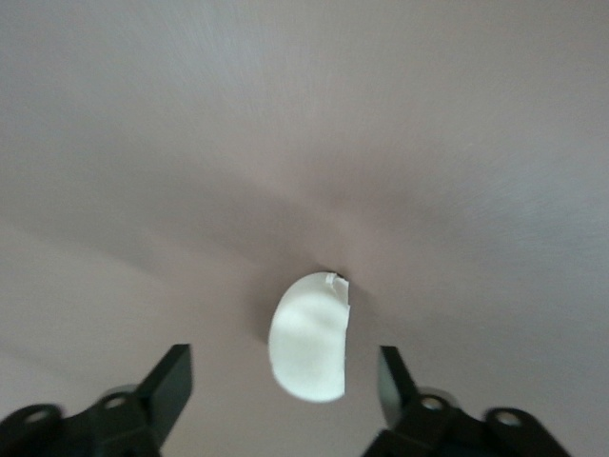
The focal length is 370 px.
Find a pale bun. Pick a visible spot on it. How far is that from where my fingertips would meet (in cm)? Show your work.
Where the fingertips would meet: at (284, 372), depth: about 16.4 cm
Pale bun: at (309, 337), depth: about 19.1 cm
Ahead = object depth - fingertip depth = 19.1 - 16.4 = 2.7 cm
Right of the fingertips: about 1.1 cm
Down from the fingertips: about -0.8 cm
Total distance = sqrt(ahead^2 + right^2 + down^2) = sqrt(2.7^2 + 1.1^2 + (-0.8)^2) = 3.0 cm
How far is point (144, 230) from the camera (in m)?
0.216
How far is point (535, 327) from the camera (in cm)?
21.1
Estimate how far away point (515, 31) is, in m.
0.169
